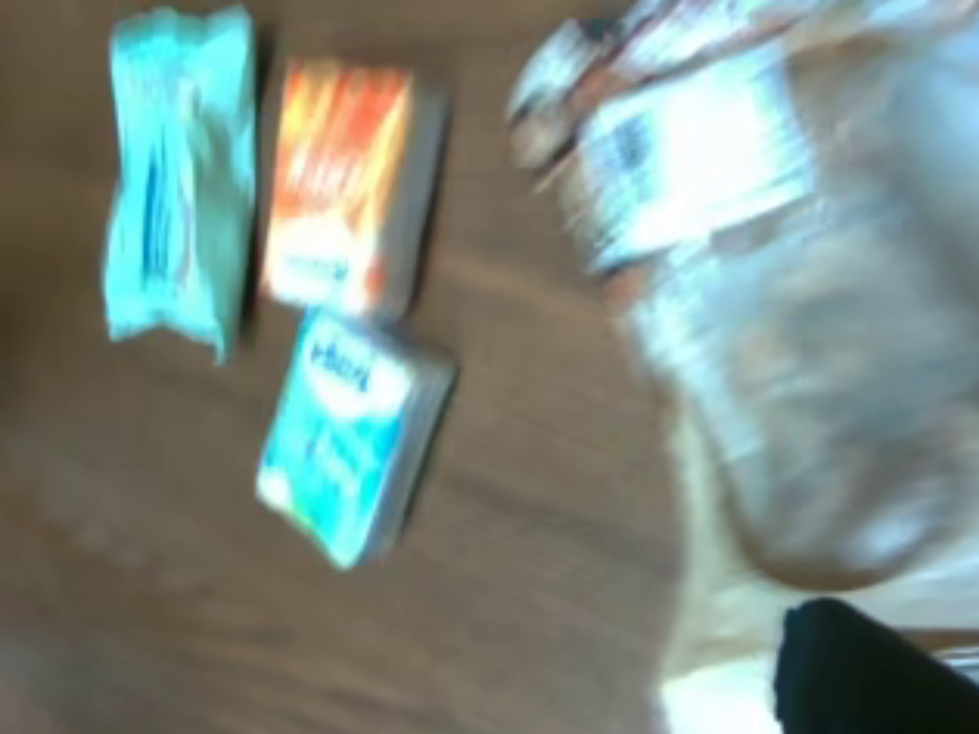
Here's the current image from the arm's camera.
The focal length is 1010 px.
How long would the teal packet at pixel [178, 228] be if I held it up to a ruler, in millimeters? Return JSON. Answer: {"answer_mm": 119}
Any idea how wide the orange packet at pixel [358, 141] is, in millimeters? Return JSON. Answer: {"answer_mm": 53}
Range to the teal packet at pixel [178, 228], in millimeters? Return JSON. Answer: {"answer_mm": 379}
